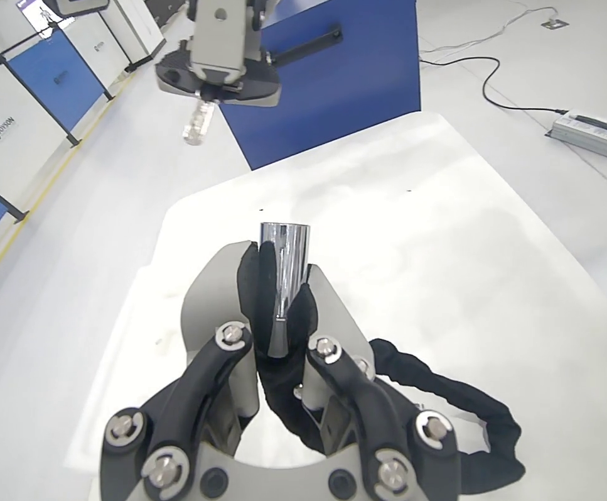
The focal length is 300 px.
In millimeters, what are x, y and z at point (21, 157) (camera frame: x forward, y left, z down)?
(2853, 2929, -986)

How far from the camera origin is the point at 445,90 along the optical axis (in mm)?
1815

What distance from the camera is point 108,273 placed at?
164.6 cm

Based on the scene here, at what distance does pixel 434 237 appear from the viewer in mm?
408

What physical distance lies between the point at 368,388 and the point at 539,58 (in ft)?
7.876

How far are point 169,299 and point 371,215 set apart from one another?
0.332 meters

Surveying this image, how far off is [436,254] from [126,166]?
2.899 metres

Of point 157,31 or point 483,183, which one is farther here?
point 157,31

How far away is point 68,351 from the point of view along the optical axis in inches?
53.00

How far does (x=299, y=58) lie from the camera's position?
0.565m

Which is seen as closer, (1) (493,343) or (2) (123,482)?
(2) (123,482)

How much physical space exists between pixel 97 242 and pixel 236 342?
2.293 metres

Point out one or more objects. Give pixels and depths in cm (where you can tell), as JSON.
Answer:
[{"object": "key", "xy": [196, 124]}, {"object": "black fabric-covered chain", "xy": [484, 413]}, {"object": "shiny metal cylinder", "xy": [284, 263], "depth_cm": 11.5}, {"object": "blue cabinet", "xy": [337, 61], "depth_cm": 59.2}]

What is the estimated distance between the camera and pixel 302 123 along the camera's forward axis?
67.0 cm

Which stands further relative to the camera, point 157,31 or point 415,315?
point 157,31

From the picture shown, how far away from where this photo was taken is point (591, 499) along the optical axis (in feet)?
0.658

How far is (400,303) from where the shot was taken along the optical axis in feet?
1.176

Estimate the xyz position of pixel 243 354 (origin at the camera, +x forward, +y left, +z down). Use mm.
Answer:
(82, 17, 29)
